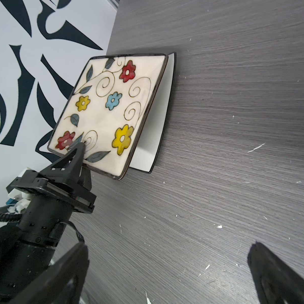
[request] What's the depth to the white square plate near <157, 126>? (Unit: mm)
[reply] around 323 millimetres
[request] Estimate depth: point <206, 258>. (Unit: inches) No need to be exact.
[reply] around 9 inches
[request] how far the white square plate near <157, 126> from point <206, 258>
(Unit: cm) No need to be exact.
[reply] around 22 centimetres
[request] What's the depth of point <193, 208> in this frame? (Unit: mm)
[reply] around 266 millimetres
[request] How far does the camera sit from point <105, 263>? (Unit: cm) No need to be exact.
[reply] around 36 centimetres
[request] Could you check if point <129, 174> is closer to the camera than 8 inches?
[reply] no
